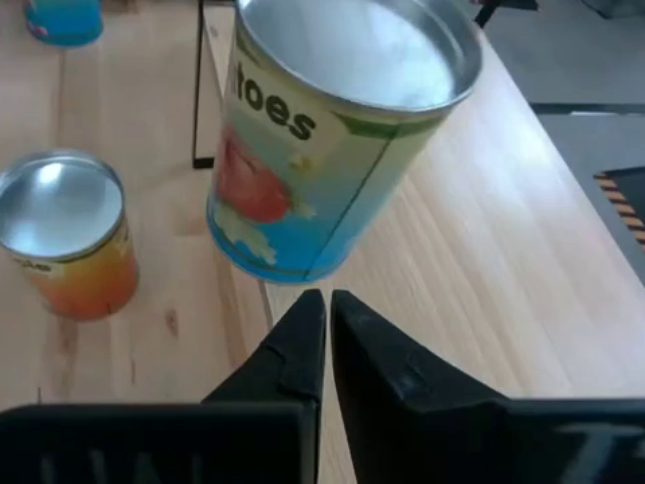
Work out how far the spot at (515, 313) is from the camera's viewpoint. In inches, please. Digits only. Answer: 8.1
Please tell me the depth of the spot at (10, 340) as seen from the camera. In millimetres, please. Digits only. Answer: 266
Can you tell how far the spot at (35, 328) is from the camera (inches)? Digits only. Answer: 10.8
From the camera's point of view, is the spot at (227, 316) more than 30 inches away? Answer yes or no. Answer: No
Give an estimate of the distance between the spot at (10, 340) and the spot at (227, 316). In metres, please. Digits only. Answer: 0.139
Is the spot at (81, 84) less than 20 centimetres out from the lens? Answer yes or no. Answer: No
